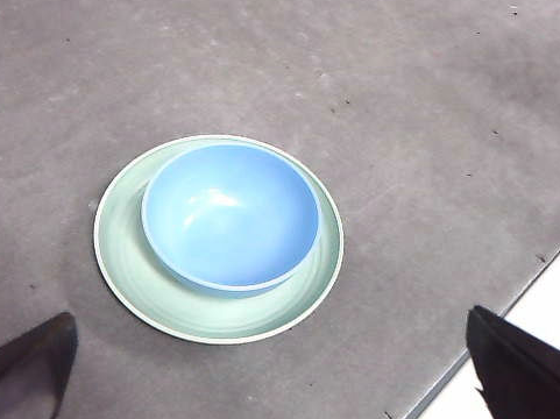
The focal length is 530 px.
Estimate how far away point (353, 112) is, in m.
0.571
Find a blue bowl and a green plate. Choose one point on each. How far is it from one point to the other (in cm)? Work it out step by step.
Blue bowl: at (231, 211), depth ~ 46.2 cm
Green plate: at (174, 307), depth ~ 40.5 cm
Difference across the image ~ 8.2 cm
Depth difference = 46.2 - 40.5 = 5.7 cm
Distance = sqrt(difference across the image**2 + depth difference**2) = sqrt(8.2**2 + 5.7**2) = 10.0 cm
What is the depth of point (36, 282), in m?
0.405
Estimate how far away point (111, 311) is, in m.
0.400
